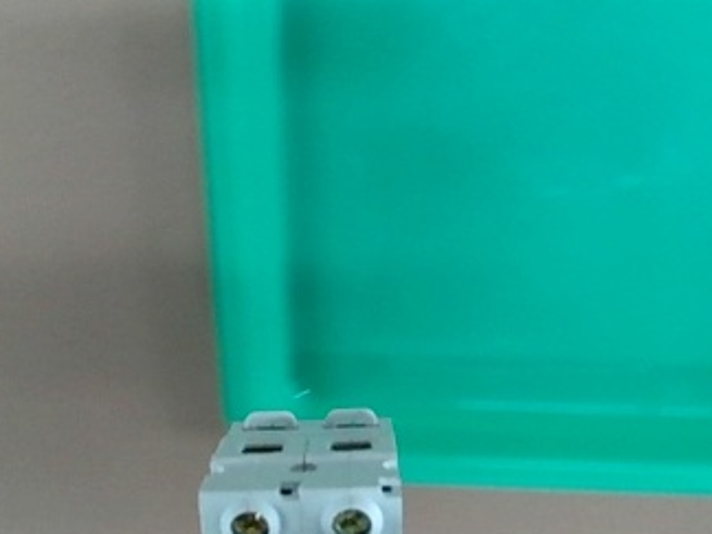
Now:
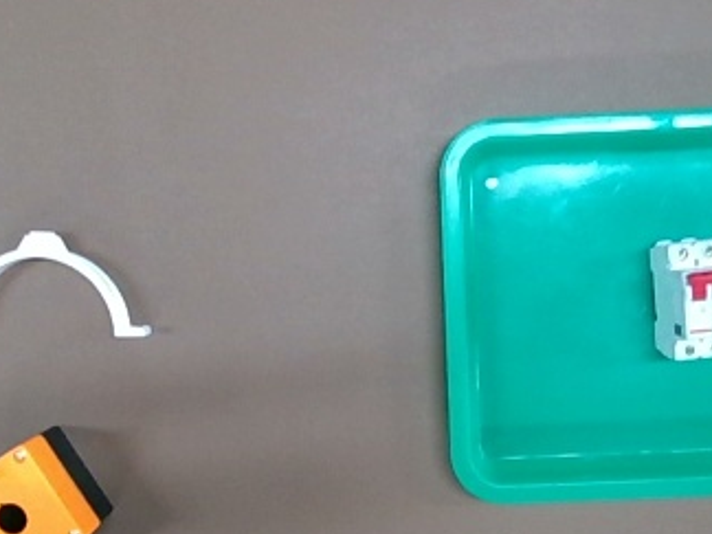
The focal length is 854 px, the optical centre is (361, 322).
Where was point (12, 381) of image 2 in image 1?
out of view
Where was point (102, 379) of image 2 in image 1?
out of view
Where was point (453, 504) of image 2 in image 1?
hidden
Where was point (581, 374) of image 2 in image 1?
[457, 282]
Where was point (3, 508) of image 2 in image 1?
out of view
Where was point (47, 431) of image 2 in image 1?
out of view
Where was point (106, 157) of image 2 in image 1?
out of view
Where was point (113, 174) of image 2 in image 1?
out of view
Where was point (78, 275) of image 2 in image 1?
out of view
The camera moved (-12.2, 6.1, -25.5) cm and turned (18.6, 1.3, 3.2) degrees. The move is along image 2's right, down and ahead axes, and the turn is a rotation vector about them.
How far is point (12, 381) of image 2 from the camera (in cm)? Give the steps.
Same point in image 1: out of view, so can't triangulate
Depth by eye ≈ 62.1 cm
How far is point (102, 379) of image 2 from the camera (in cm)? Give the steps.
Same point in image 1: out of view, so can't triangulate
Depth by eye ≈ 61.9 cm
